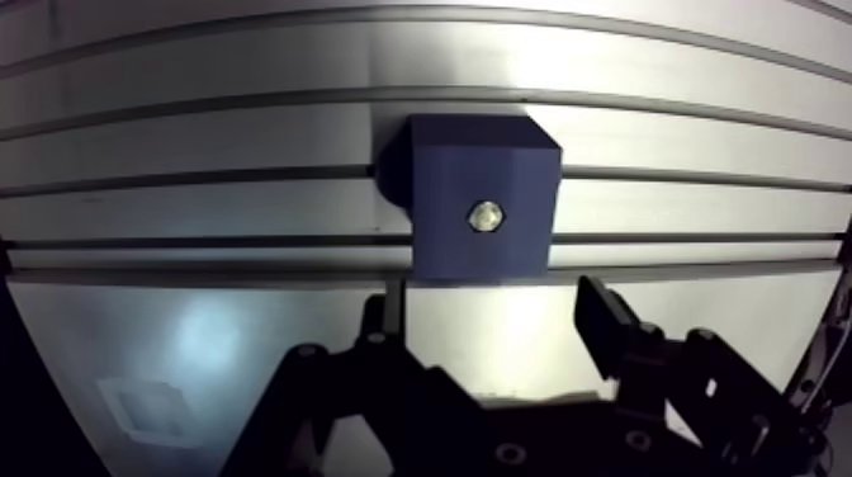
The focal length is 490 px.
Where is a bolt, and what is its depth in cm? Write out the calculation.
Location: (486, 215)
Edges: (474, 228), (497, 205)
Apparent size = sqrt((497 - 474)^2 + (228 - 205)^2) = 33 px
Real size ≈ 1.7 cm
Distance from the camera = focal length * real size / apparent size = 490 * 1.7 / 33 = 25.2 cm
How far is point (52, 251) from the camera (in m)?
0.334
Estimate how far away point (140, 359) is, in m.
0.372
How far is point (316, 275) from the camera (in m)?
0.343
